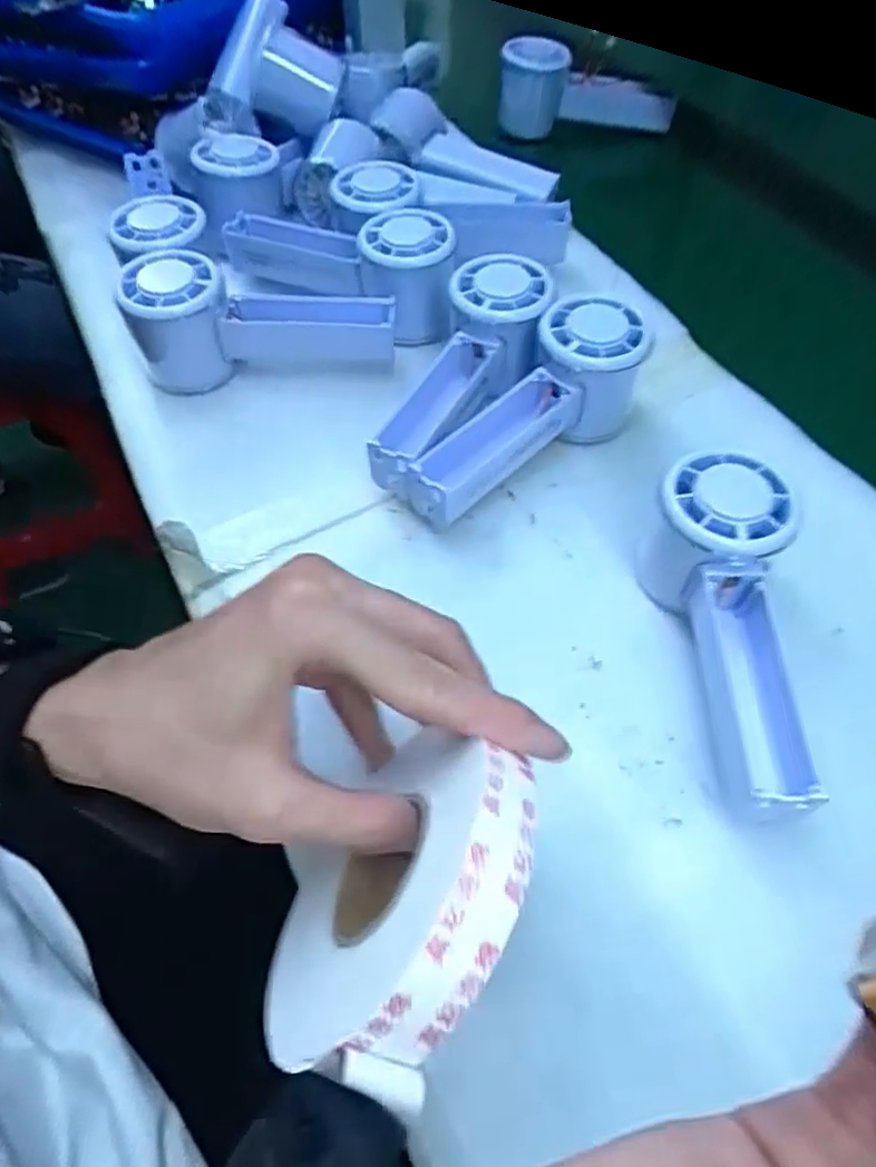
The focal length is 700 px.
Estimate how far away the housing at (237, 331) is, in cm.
40.3
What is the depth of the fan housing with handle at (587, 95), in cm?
59.0
